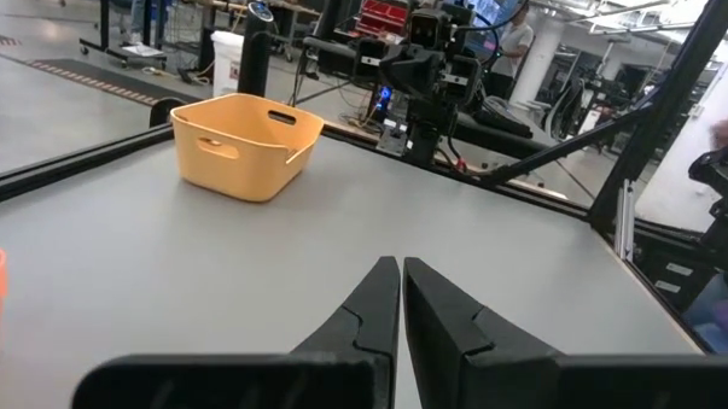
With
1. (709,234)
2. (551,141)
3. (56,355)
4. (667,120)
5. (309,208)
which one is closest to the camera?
(56,355)

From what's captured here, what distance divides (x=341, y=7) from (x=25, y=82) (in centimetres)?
320.5

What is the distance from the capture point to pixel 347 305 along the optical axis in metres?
0.075

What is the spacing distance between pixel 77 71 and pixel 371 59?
4130 mm

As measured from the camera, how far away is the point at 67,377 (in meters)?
0.222

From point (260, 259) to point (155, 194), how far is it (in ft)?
0.503

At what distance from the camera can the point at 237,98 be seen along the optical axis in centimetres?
58.3

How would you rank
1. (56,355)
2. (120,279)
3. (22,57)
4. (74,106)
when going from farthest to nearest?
1. (22,57)
2. (74,106)
3. (120,279)
4. (56,355)

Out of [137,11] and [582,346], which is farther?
[137,11]

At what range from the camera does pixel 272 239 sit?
0.406 m

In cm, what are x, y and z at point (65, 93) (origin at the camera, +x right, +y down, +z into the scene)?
(-233.8, -87.1, 304.3)

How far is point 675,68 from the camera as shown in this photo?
2.043ft

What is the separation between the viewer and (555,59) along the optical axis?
12.949 ft

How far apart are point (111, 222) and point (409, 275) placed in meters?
0.363

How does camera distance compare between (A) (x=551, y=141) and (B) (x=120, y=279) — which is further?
(A) (x=551, y=141)

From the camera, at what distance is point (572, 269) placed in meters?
0.533

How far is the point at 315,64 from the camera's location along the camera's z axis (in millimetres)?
1166

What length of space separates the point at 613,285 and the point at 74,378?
590mm

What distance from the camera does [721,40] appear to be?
591 millimetres

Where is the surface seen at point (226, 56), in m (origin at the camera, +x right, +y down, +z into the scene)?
(-1.313, -1.417, 3.721)

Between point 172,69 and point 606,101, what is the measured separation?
4616mm

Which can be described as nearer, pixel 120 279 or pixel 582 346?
pixel 120 279

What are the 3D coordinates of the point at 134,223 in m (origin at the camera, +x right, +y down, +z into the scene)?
(-0.216, 0.018, 0.367)
